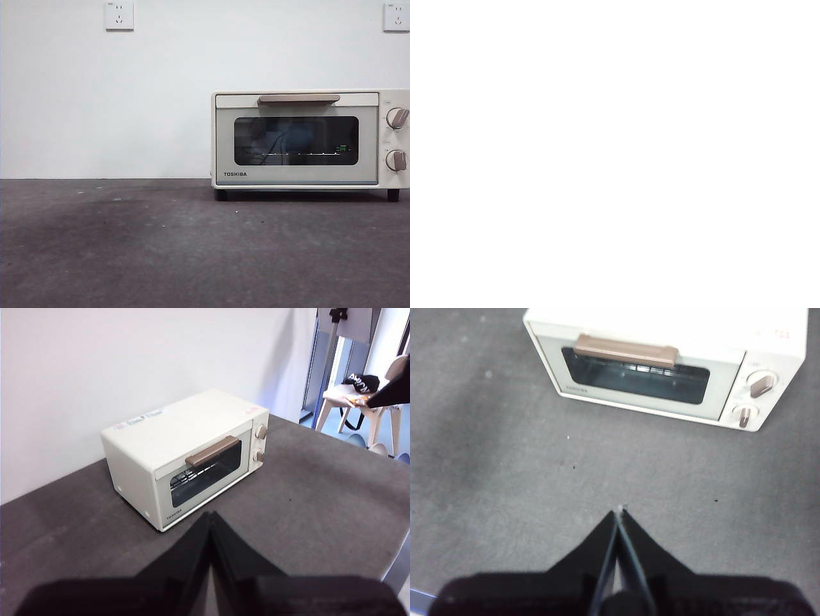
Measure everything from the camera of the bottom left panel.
- How wide must the gripper open to fit around the oven at <186, 452>?
Options: 16.3 cm | 26.2 cm
- 26.2 cm
- longest dimension the oven at <186, 452>
Options: 348.2 cm | 170.5 cm | 40.8 cm | 83.4 cm
- 40.8 cm
- What's the distance from my viewpoint to the oven at <186, 452>?
Options: 38.2 cm | 58.1 cm
- 58.1 cm
